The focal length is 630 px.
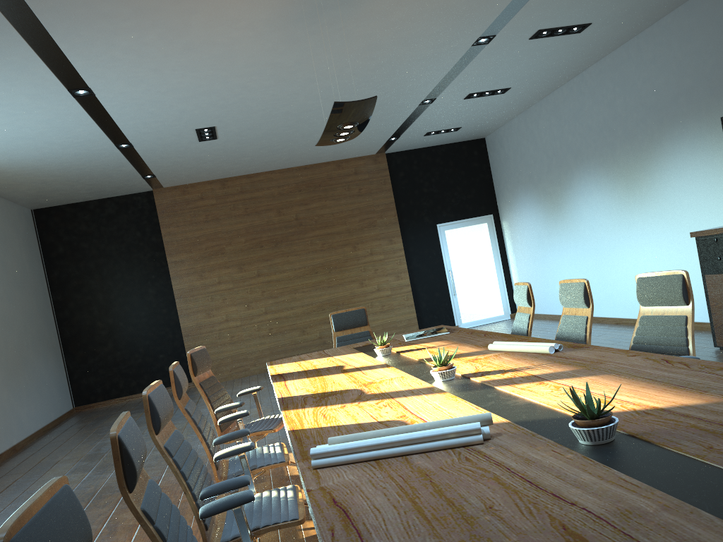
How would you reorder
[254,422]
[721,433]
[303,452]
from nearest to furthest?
[721,433] → [303,452] → [254,422]

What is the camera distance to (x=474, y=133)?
1195 cm

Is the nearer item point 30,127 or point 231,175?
point 30,127

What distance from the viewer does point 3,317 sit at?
29.2 ft

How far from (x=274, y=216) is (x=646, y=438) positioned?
1044 cm

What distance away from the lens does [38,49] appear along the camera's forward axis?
5.02 m

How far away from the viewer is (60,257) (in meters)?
11.2

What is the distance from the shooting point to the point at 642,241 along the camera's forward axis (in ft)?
27.6

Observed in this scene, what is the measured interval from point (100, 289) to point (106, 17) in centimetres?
744

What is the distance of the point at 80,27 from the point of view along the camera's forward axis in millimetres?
4791

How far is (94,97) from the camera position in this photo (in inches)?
249

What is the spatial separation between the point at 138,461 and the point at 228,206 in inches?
397

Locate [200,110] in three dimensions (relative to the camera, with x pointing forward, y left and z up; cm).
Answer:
(738, 189, 224)

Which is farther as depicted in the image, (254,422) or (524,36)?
(524,36)

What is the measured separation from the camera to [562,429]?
211cm

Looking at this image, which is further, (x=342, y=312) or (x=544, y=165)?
(x=544, y=165)

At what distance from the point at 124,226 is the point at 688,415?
11.0 m

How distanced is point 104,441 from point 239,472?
491cm

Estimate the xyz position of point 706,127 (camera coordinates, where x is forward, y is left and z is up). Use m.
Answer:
(6.94, -3.83, 1.92)

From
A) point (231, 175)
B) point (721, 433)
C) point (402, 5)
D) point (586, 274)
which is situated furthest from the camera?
point (231, 175)

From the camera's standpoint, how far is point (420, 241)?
489 inches

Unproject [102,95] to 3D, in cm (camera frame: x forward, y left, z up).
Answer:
(630, 260, 206)

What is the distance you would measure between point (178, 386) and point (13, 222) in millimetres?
8042
